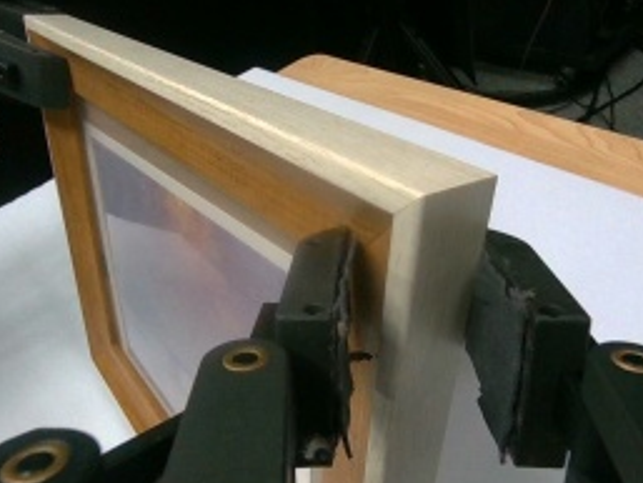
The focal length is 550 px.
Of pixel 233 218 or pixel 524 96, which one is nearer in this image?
pixel 233 218

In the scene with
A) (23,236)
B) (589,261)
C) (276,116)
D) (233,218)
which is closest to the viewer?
(276,116)

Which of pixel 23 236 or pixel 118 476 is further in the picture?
pixel 23 236

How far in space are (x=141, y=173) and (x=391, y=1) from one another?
1322 mm

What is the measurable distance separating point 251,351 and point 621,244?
30.2cm

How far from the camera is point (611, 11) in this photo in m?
1.575

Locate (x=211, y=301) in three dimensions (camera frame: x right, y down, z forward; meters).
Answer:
(-0.037, 0.021, 0.189)

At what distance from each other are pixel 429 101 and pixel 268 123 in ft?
1.446

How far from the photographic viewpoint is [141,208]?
0.221m

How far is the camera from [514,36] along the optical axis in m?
1.518

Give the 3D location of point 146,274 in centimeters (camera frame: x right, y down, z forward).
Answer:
(-7.5, 1.4, 23.8)

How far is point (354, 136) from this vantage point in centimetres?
10.6

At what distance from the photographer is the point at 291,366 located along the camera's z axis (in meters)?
0.073

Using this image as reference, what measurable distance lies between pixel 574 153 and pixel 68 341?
0.393 m

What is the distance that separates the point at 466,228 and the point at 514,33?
1.630 metres

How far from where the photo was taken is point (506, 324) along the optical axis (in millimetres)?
79

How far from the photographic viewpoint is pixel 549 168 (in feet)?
1.236

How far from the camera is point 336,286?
0.080 meters

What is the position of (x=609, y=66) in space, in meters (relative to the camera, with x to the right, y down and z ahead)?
(0.858, -0.522, 1.571)

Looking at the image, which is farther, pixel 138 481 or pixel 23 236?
pixel 23 236

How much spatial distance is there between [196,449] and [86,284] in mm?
271

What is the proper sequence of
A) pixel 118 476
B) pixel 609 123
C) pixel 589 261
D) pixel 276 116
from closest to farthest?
pixel 118 476, pixel 276 116, pixel 589 261, pixel 609 123

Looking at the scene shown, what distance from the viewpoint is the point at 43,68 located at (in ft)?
0.788
